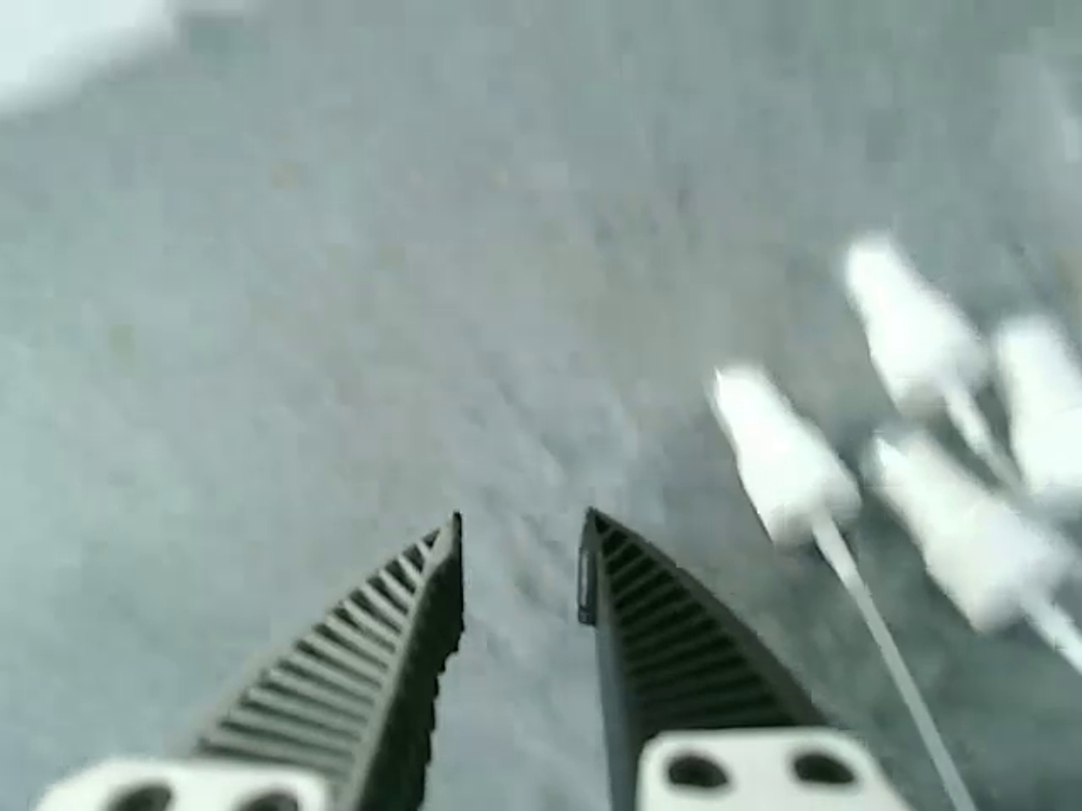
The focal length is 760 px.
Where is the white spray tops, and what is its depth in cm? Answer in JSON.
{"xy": [781, 458], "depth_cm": 17.8}
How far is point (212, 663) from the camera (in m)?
0.207
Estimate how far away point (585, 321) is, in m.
0.212
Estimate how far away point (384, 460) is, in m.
0.214
